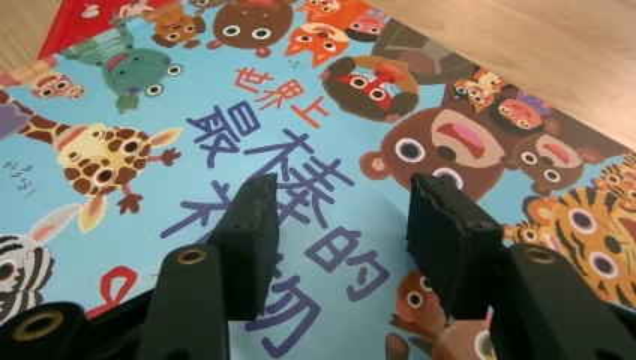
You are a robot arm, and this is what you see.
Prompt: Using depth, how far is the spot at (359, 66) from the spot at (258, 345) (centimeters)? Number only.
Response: 12.4

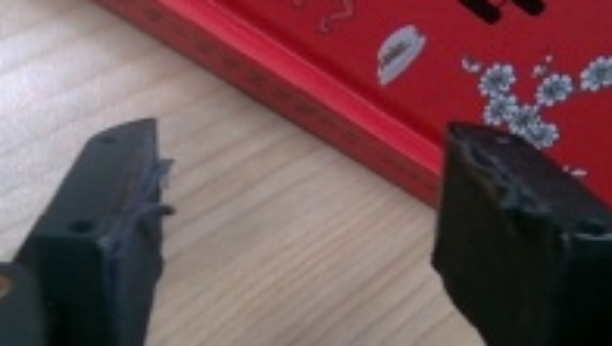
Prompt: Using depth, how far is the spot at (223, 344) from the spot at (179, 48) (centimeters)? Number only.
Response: 5.6

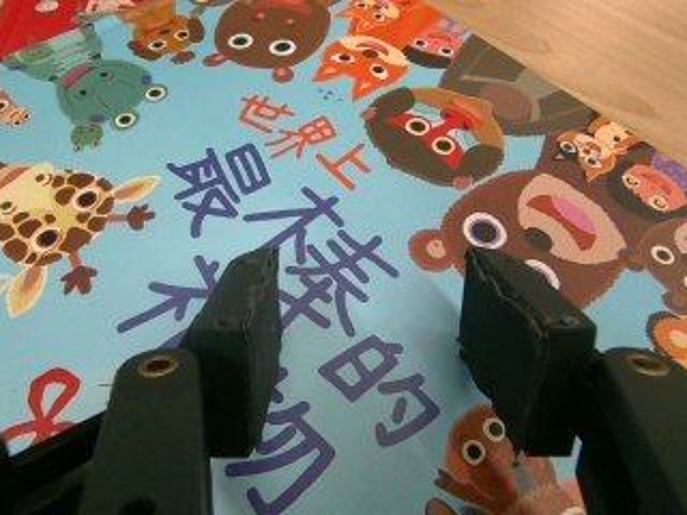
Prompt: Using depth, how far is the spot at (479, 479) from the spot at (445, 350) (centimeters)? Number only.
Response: 2.8

